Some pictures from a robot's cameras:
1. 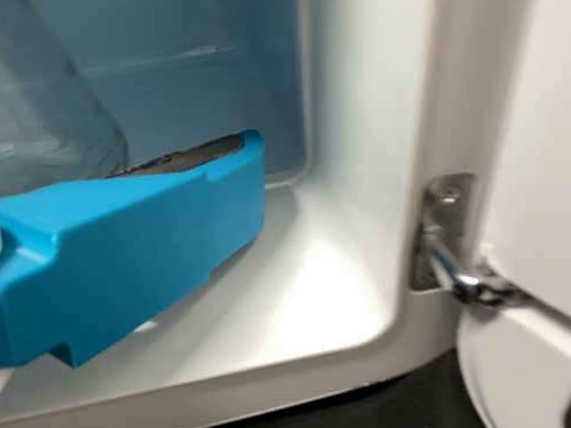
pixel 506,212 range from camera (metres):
0.103
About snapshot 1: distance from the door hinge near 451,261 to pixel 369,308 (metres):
0.031
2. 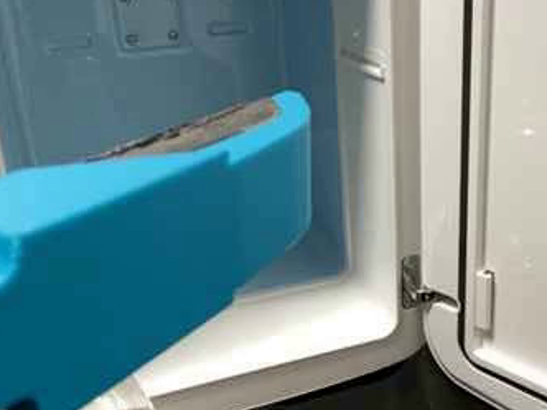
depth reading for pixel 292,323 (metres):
0.466
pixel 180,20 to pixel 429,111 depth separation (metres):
0.171
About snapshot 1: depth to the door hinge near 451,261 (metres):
0.113
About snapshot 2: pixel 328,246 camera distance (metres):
0.532
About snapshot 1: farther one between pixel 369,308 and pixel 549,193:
pixel 369,308
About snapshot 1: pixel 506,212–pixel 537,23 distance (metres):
0.036
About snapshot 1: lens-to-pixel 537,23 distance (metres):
0.086
